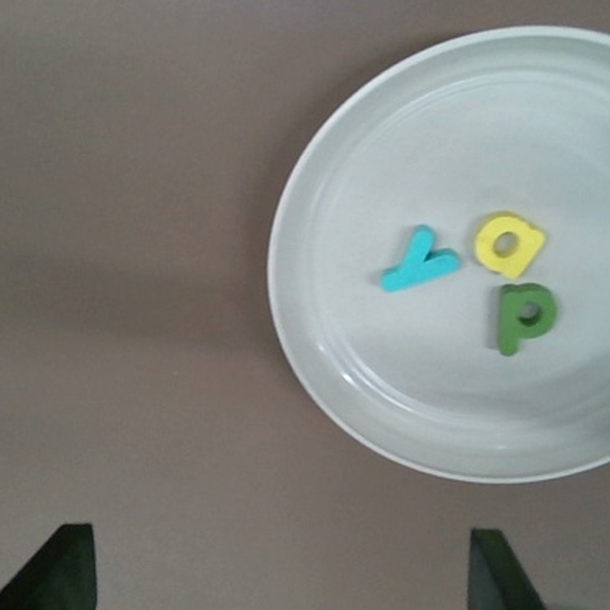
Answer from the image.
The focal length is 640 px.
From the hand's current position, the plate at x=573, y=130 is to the right.
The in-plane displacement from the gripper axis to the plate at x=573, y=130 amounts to 10.7 cm right and 12.0 cm up.
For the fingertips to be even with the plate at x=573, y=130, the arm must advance 9.9 cm.
